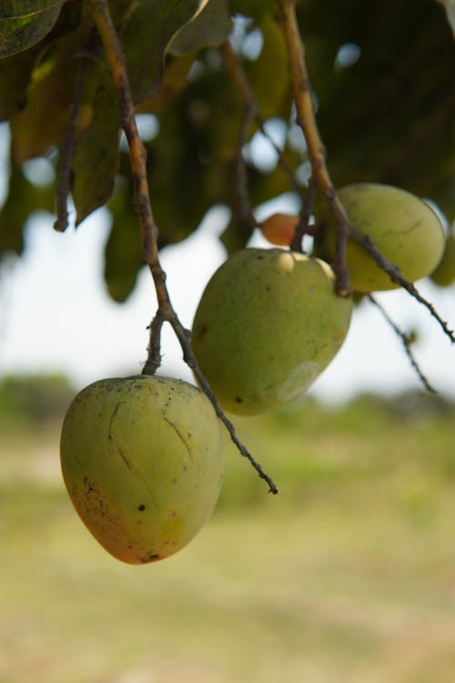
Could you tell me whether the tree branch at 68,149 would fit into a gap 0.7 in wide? yes
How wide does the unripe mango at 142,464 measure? Approximately 3.5 in.
